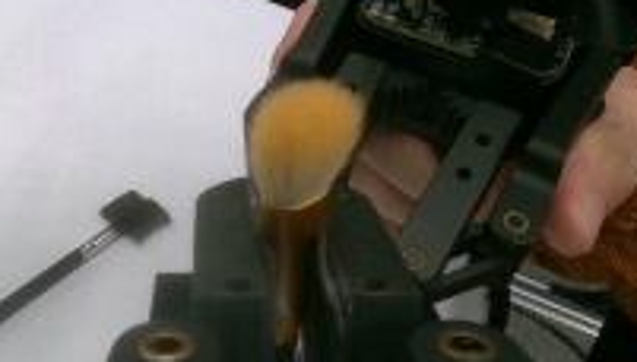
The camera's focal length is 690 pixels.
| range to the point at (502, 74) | 0.159 m. |
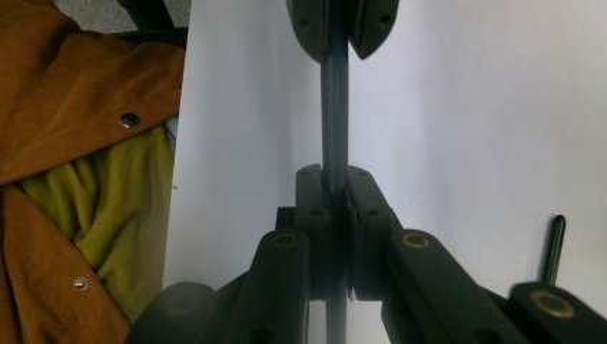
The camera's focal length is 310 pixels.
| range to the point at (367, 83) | 0.189 m. |
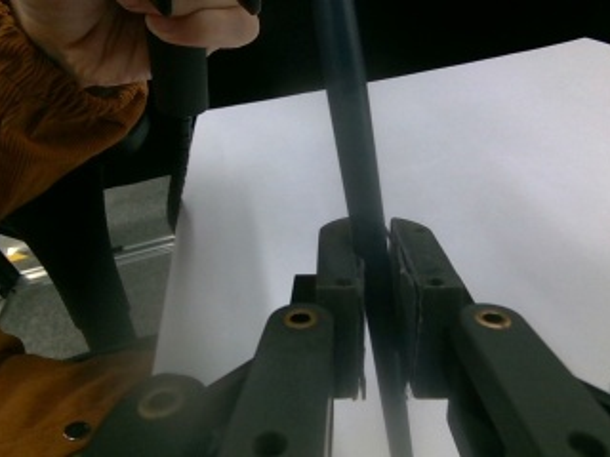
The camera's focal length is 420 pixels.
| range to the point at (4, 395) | 0.278 m. |
